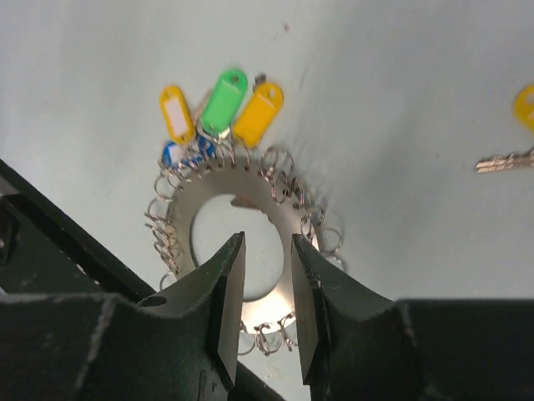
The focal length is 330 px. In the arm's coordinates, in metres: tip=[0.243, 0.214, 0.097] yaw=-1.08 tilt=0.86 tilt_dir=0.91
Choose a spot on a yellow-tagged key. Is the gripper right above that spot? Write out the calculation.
Yellow-tagged key: at (265, 102)
Spot straight below the gripper: (321, 213)
Offset right in the picture: about -0.038 m
Offset up in the picture: about 0.075 m
Picture right, in the arm's axes = (cos(yaw), sin(yaw)) = (cos(-1.08), sin(-1.08)) = (0.471, -0.882)
Picture up, in the arm's axes = (-sin(yaw), cos(yaw)) = (0.882, 0.471)
Move = offset right * picture right + offset up * picture up = -0.038 * (0.471, -0.882) + 0.075 * (0.882, 0.471) = (0.048, 0.069) m
Target = tip + move = (0.243, 0.214) + (0.048, 0.069) = (0.291, 0.283) m
Length of the move = sqrt(0.048^2 + 0.069^2) = 0.084 m
Lined up (within 0.02 m)? 0.084 >= 0.02, so no
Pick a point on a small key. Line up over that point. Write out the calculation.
Small key: at (516, 160)
Spot straight below the gripper: (321, 213)
Offset right in the picture: about 0.108 m
Offset up in the picture: about 0.034 m
Picture right, in the arm's axes = (cos(yaw), sin(yaw)) = (cos(-1.08), sin(-1.08)) = (0.471, -0.882)
Picture up, in the arm's axes = (-sin(yaw), cos(yaw)) = (0.882, 0.471)
Move = offset right * picture right + offset up * picture up = 0.108 * (0.471, -0.882) + 0.034 * (0.882, 0.471) = (0.081, -0.079) m
Target = tip + move = (0.243, 0.214) + (0.081, -0.079) = (0.324, 0.135) m
Length of the move = sqrt(0.081^2 + (-0.079)^2) = 0.113 m
Lined up before moving (within 0.02 m)? 0.113 >= 0.02, so no
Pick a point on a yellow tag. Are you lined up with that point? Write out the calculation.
Yellow tag: at (521, 110)
Spot straight below the gripper: (321, 213)
Offset right in the picture: about 0.108 m
Offset up in the picture: about 0.060 m
Picture right, in the arm's axes = (cos(yaw), sin(yaw)) = (cos(-1.08), sin(-1.08)) = (0.471, -0.882)
Picture up, in the arm's axes = (-sin(yaw), cos(yaw)) = (0.882, 0.471)
Move = offset right * picture right + offset up * picture up = 0.108 * (0.471, -0.882) + 0.060 * (0.882, 0.471) = (0.104, -0.067) m
Target = tip + move = (0.243, 0.214) + (0.104, -0.067) = (0.347, 0.147) m
Length of the move = sqrt(0.104^2 + (-0.067)^2) = 0.124 m
Lined up (within 0.02 m)? 0.124 >= 0.02, so no
